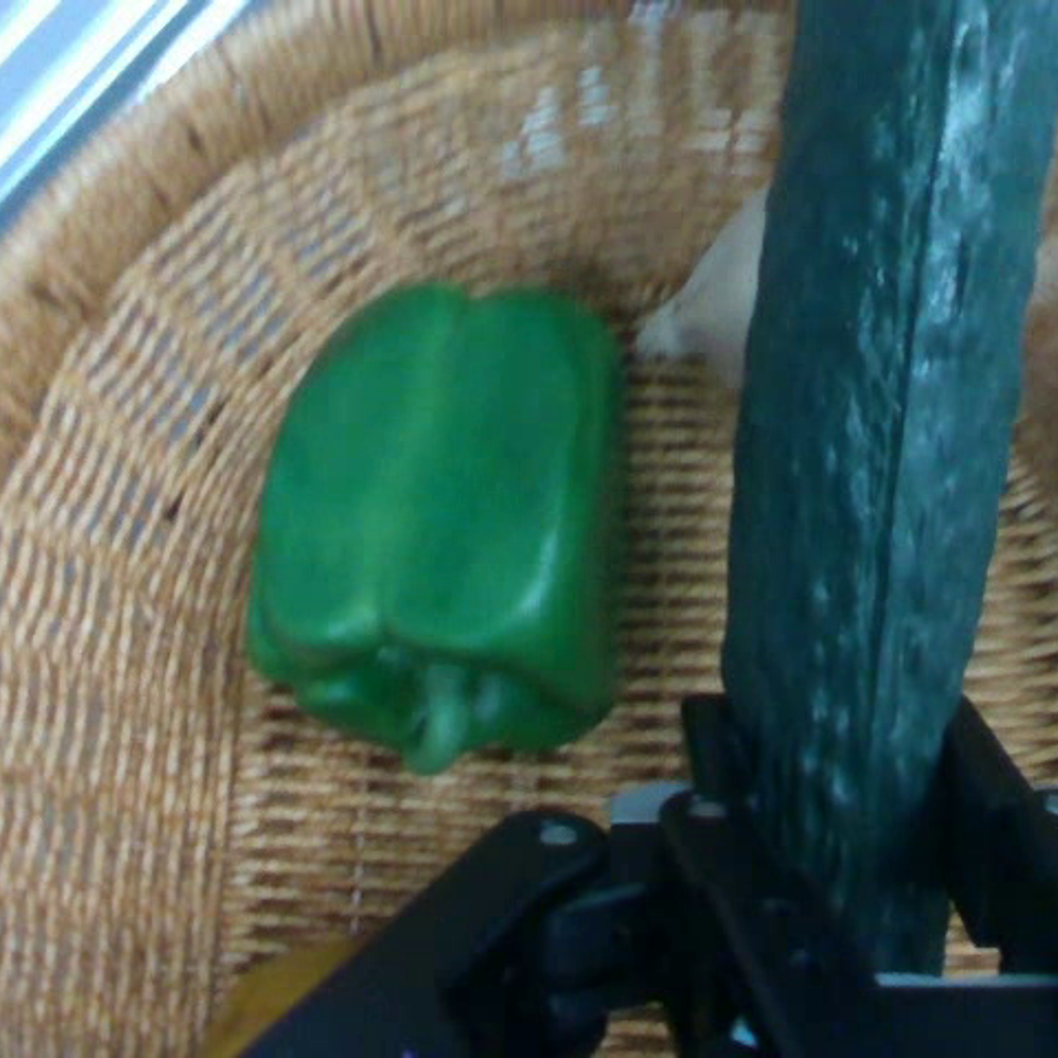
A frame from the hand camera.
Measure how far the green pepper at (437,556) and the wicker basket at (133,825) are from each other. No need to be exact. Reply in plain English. Taking depth into account, the green pepper at (437,556) and the wicker basket at (133,825) are 9 centimeters apart.
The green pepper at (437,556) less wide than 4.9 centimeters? no
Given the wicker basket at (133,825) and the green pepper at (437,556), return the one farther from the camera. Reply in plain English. Between the wicker basket at (133,825) and the green pepper at (437,556), the greater distance from the camera belongs to the wicker basket.
